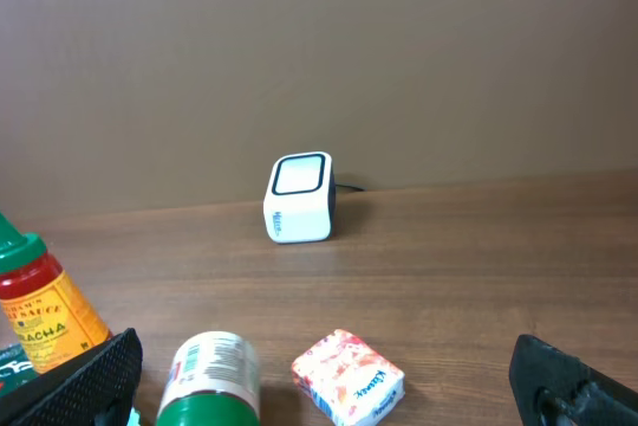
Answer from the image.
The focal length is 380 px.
Fill the blank with left or right so the sentence is correct for the camera view: 'The gripper is not to the ___ of the green lid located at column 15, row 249.' left
Pulling the green lid to centre it in the picture: is the trailing edge its right or left side? left
